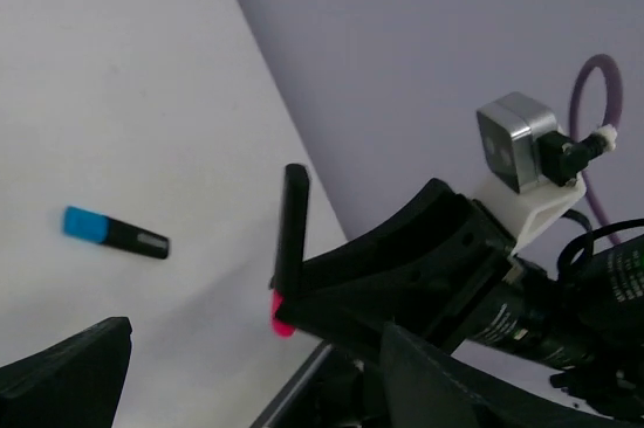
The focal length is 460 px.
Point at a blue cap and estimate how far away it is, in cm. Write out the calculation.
Location: (81, 223)
Endpoints: (63, 219), (106, 231)
Span in the image = √((106 - 63)² + (231 - 219)²) = 45 px
Actual span ≈ 3.6 cm
Distance = focal length × actual span / span in the image = 460 × 3.6 / 45 = 36.8 cm
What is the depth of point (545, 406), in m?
0.080
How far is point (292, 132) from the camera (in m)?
0.703
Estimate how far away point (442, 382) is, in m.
0.093
